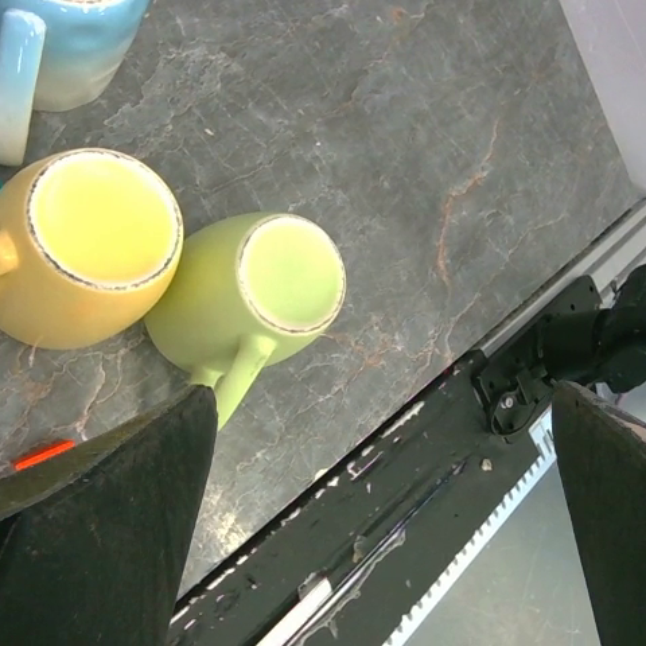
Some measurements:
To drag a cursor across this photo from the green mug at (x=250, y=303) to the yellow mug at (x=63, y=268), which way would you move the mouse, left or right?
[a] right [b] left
[b] left
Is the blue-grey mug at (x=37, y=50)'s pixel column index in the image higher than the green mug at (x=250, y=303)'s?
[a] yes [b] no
[b] no
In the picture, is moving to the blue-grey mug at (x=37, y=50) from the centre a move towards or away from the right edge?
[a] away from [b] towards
[a] away from
